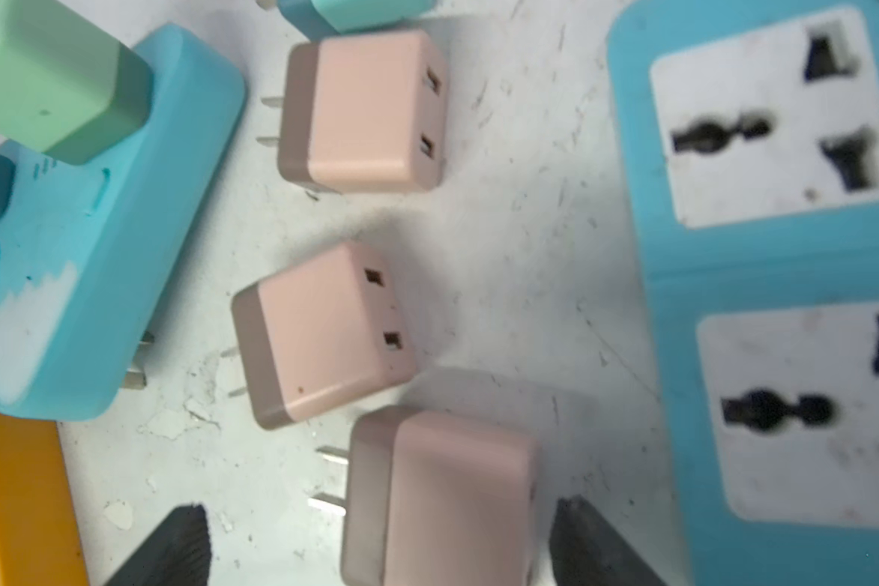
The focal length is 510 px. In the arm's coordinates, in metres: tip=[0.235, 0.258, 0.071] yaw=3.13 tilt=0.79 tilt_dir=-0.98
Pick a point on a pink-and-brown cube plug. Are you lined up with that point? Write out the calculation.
Pink-and-brown cube plug: pixel (449, 521)
Where the gripper would land if lowered vertically: (431, 485)
Error right in the picture ≈ 0.004 m
Error up in the picture ≈ -0.007 m
Picture right, in the arm's axes = (cos(yaw), sin(yaw)) = (cos(3.13), sin(3.13)) = (-1.000, 0.012)
Picture up, in the arm's axes = (-sin(yaw), cos(yaw)) = (-0.012, -1.000)
Move = error right × picture right + error up × picture up = 0.004 × (-1.000, 0.012) + (-0.007) × (-0.012, -1.000) = (-0.004, 0.007) m
Goal = tip + move = (0.235, 0.258) + (-0.004, 0.007) = (0.231, 0.265) m
Distance to move = √((-0.004)² + 0.007²) = 0.008 m
Lined up (within 0.02 m)? 0.008 < 0.02, so yes
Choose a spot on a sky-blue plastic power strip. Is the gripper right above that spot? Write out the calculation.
Sky-blue plastic power strip: pixel (815, 270)
Where the gripper would land if lowered vertically: (431, 485)
Error right in the picture ≈ 0.075 m
Error up in the picture ≈ 0.044 m
Picture right, in the arm's axes = (cos(yaw), sin(yaw)) = (cos(3.13), sin(3.13)) = (-1.000, 0.012)
Picture up, in the arm's axes = (-sin(yaw), cos(yaw)) = (-0.012, -1.000)
Move = error right × picture right + error up × picture up = 0.075 × (-1.000, 0.012) + 0.044 × (-0.012, -1.000) = (-0.076, -0.043) m
Goal = tip + move = (0.235, 0.258) + (-0.076, -0.043) = (0.159, 0.215) m
Distance to move = √((-0.076)² + (-0.043)²) = 0.087 m
Lined up (within 0.02 m)? 0.087 ≥ 0.02, so no
